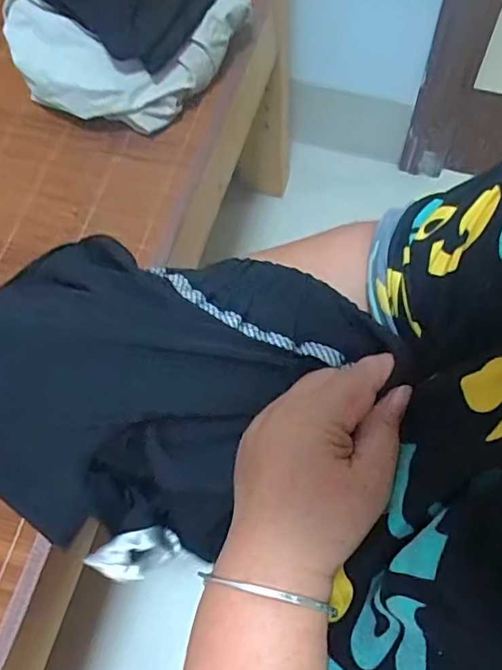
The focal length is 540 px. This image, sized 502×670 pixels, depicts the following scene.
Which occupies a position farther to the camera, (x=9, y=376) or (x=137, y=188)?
(x=137, y=188)

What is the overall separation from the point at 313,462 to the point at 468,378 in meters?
0.08

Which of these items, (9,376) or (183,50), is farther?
(183,50)

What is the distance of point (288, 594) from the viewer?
0.22m

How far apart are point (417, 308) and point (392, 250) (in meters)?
0.04

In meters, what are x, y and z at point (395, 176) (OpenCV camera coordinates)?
(0.299, -0.296, 1.129)

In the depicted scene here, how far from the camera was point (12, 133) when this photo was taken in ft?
2.06

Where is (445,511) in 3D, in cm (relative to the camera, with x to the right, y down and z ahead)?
(8.3, 7.6, 21.2)

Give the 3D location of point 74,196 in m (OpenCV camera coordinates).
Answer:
(-0.165, -0.123, 0.571)

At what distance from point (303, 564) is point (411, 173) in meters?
1.03

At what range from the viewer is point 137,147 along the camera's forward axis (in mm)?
590

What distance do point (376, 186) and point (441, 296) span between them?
0.91 metres

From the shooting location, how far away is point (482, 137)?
1.09 meters

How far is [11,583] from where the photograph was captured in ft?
1.29

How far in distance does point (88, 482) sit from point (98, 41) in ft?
1.35

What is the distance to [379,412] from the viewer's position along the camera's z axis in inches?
10.23

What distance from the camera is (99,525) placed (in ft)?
1.32

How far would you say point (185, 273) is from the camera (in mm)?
348

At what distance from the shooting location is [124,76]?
0.56 m

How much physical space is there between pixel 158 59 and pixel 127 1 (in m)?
0.08
